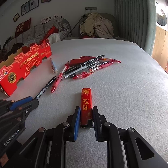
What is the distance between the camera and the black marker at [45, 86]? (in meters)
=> 0.173 m
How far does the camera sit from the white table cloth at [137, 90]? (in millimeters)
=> 150 mm
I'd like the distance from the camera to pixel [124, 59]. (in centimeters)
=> 27.3 cm
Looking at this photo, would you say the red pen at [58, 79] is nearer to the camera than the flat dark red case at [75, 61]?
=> yes
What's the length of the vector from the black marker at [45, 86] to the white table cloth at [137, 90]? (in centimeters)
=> 21.2 cm
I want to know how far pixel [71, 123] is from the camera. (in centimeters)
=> 7.7 cm
